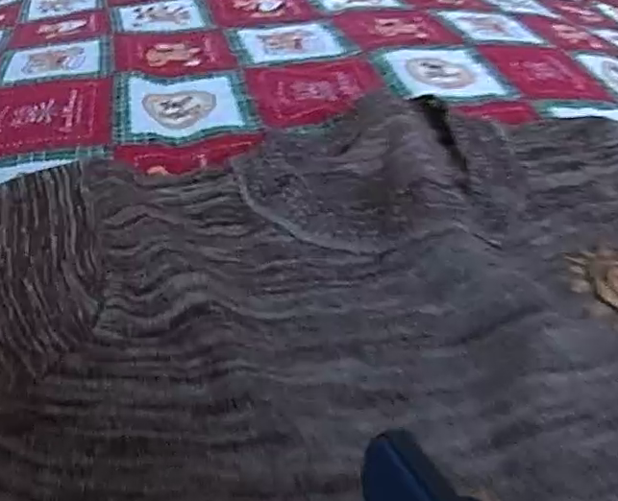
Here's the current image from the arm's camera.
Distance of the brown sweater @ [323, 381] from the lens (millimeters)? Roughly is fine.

207 mm

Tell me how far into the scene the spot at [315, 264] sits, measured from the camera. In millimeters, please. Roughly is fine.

252 mm

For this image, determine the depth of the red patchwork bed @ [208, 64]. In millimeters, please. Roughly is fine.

428 mm

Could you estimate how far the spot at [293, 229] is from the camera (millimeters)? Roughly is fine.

268 mm

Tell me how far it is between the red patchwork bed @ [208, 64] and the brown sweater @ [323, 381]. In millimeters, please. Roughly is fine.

300 mm

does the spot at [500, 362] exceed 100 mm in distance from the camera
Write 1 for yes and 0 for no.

1

